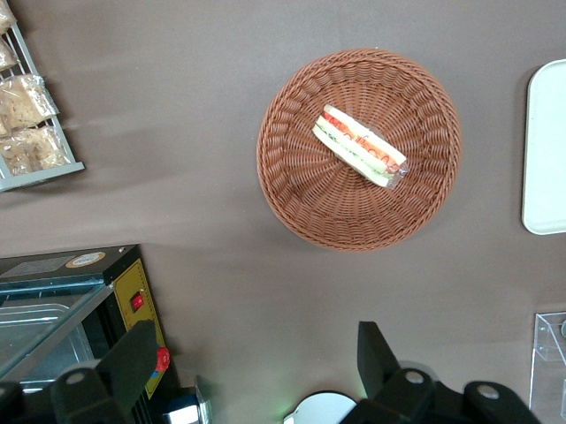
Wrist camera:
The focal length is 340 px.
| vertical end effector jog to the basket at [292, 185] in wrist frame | up 4 cm |
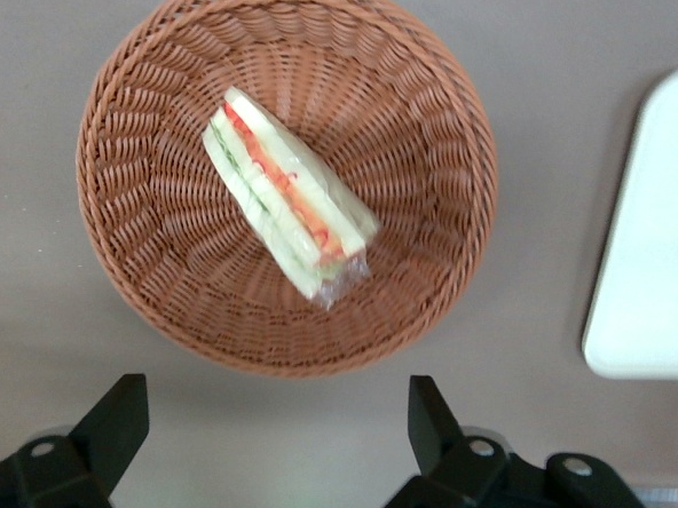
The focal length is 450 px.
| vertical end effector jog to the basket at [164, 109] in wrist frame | up 12 cm |
